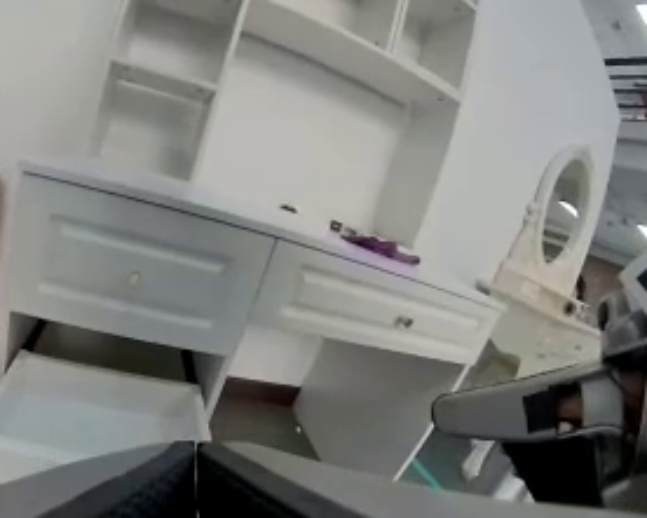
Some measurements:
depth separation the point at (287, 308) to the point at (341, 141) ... 609 millimeters
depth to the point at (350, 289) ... 623 millimeters
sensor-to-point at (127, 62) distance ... 637 millimeters
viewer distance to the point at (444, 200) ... 1468 millimeters
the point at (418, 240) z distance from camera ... 1141 millimeters
